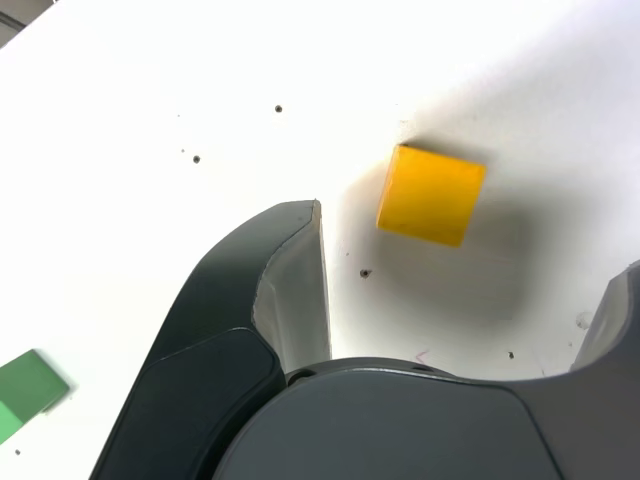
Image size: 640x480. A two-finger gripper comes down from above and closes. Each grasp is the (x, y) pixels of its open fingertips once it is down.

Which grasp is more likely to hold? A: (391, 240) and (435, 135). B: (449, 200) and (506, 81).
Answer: A

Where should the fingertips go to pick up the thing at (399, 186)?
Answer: [[364, 177], [482, 206]]

